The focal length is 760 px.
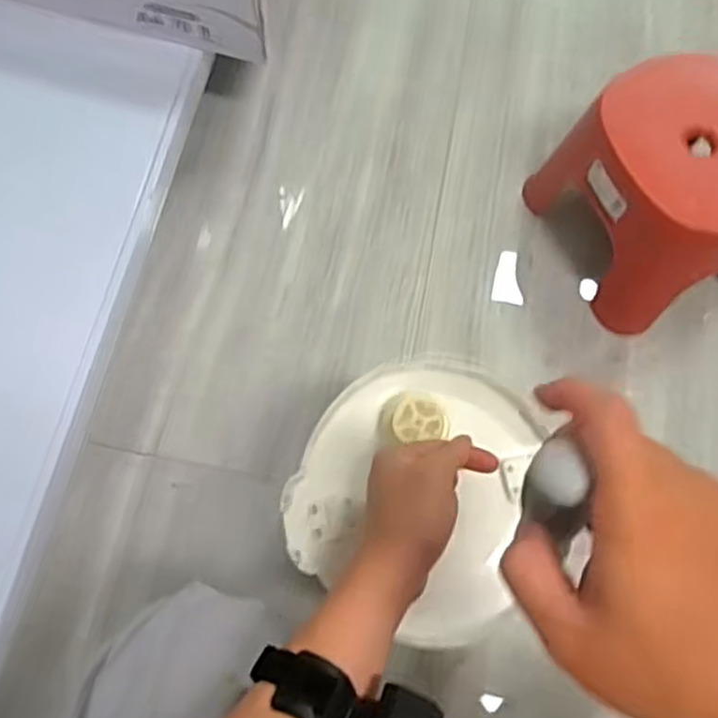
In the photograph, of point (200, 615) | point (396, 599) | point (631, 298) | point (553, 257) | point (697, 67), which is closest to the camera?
point (396, 599)

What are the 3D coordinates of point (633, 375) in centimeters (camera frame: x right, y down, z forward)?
(31.9, 1.5, 90.0)

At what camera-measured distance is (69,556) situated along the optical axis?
78.8cm

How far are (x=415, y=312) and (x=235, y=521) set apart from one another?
0.32 meters

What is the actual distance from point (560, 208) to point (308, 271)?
0.32 meters

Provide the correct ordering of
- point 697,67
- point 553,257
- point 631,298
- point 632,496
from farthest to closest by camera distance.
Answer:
point 553,257 → point 631,298 → point 697,67 → point 632,496

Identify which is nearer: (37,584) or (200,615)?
(200,615)

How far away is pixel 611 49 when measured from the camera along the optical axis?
105.2 centimetres

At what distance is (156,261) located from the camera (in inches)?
35.27

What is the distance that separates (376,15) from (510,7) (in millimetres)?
201

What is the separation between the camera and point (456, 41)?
3.420ft

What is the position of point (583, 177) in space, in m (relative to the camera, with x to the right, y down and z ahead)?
(0.243, -0.199, 0.816)

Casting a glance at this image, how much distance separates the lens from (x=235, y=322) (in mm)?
888

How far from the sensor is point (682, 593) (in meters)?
0.29

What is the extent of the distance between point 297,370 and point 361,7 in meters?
0.55

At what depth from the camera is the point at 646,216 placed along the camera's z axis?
2.565 feet

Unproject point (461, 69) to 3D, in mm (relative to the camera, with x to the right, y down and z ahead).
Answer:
(142, -405, 1026)

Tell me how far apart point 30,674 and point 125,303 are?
0.38 m

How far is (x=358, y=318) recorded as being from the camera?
0.90 m

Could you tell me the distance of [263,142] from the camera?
0.97 m

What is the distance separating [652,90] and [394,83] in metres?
0.36

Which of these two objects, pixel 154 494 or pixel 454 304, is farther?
pixel 454 304

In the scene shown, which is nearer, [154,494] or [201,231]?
[154,494]
